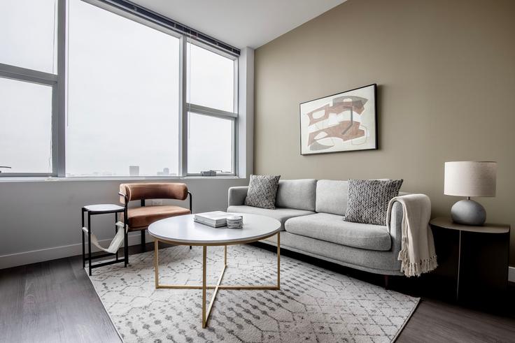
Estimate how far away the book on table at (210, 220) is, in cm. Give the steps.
Endpoints: (194, 215), (233, 215)
True span ≈ 29.4 cm
Span in the image = 233 − 194 = 39 px
Focal length ≈ 260 px
Distance from the camera = focal length × true span / span in the image = 260 × 29.4 / 39 = 196.0 cm
